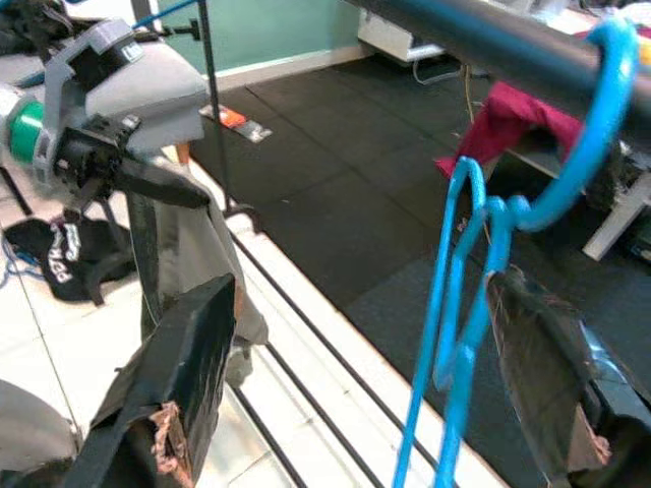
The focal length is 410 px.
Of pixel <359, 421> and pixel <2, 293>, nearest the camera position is pixel <359, 421>.
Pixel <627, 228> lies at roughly 49.4 inches from the camera.
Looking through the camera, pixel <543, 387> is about 3.0 inches away.
